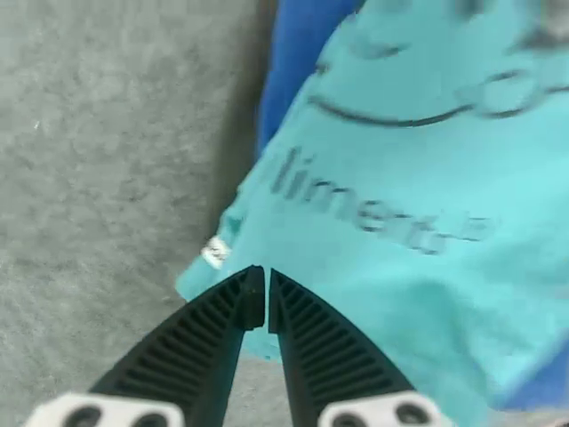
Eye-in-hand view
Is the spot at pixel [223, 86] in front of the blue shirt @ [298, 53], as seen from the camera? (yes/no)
No.
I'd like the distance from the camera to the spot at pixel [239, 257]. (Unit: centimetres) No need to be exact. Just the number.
17
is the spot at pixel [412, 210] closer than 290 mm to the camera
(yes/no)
Yes.
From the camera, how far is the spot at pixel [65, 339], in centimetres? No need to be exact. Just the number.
22
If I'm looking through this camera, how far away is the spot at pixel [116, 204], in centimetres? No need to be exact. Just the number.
20
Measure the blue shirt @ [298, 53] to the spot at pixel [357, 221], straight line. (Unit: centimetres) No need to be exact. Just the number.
7
